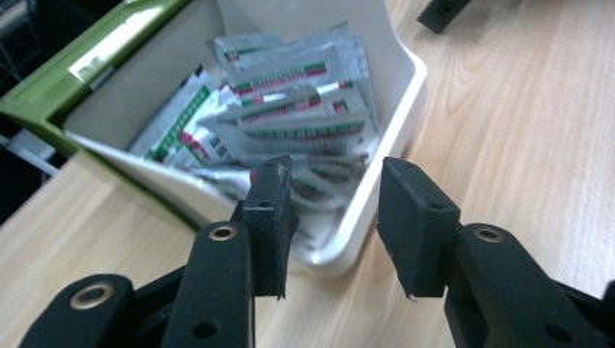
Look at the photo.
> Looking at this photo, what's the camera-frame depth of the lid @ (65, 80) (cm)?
approx. 16.7 cm
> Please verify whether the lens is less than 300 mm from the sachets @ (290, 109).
yes
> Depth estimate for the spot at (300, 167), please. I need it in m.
approx. 0.175 m
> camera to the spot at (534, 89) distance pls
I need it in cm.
approx. 20.3 cm
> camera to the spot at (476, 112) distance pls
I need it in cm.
approx. 21.1 cm
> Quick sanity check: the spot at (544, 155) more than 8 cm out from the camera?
yes
